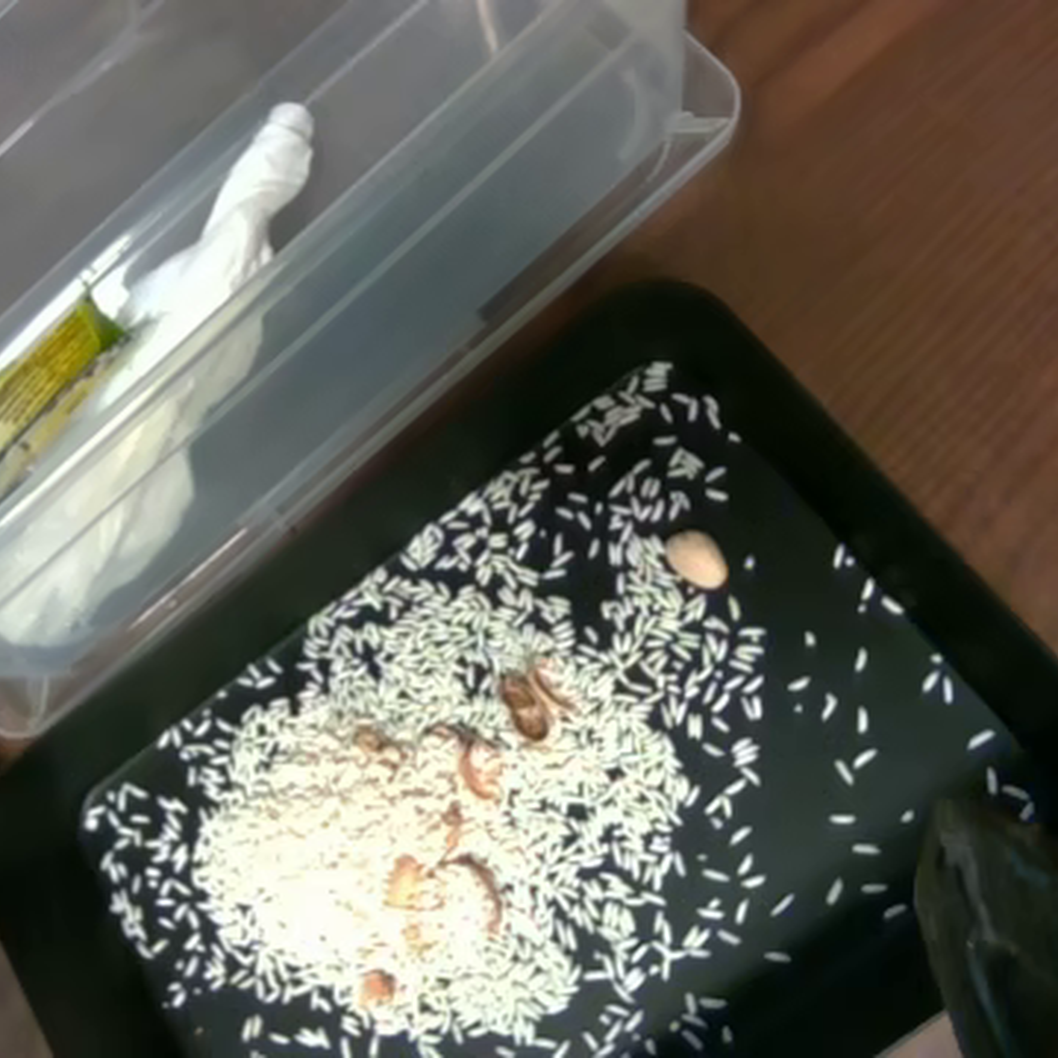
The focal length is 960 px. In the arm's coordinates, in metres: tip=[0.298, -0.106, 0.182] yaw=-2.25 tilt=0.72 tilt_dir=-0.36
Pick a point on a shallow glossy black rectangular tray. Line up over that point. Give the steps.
Shallow glossy black rectangular tray: at (836, 1003)
Where the gripper would land: (618, 803)
Error right in the image ≈ 0.053 m
Error up in the image ≈ -0.050 m
Image right, in the arm's axes = (cos(yaw), sin(yaw)) = (cos(-2.25), sin(-2.25)) = (-0.628, -0.778)
Image up, in the arm's axes = (-sin(yaw), cos(yaw)) = (0.778, -0.628)
Move = error right · image right + error up · image up = 0.053 · (-0.628, -0.778) + (-0.050) · (0.778, -0.628) = (-0.072, -0.010) m
Target = tip + move = (0.298, -0.106) + (-0.072, -0.010) = (0.226, -0.116) m
Length of the move = √((-0.072)² + (-0.010)²) = 0.073 m
Lined up before moving (within 0.02 m)? 0.073 ≥ 0.02, so no
